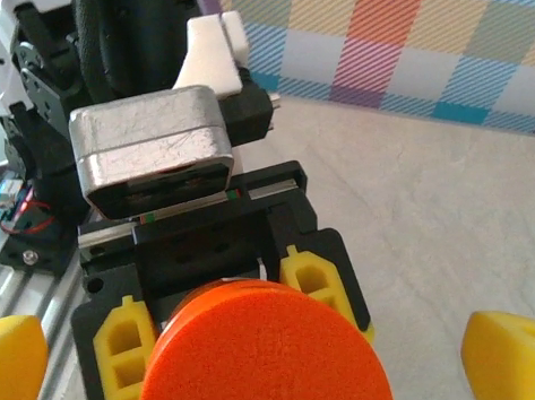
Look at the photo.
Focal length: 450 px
From the end effector fingertips to the orange cap it is 14 millimeters.
